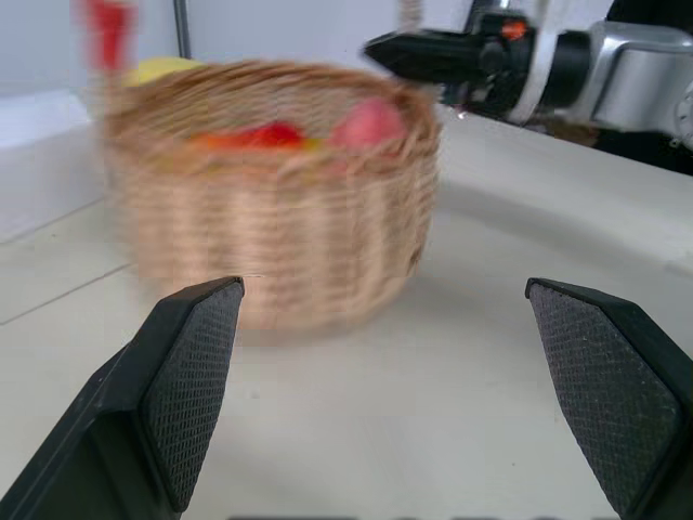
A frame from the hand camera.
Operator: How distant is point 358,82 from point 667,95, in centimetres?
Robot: approx. 18.2 centimetres
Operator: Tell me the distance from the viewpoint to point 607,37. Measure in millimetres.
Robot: approx. 225 millimetres
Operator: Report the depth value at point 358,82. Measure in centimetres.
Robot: approx. 29.4 centimetres
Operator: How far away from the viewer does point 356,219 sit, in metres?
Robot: approx. 0.204 metres
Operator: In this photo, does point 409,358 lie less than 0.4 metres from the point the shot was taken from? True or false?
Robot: true
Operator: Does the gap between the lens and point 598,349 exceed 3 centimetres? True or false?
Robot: true
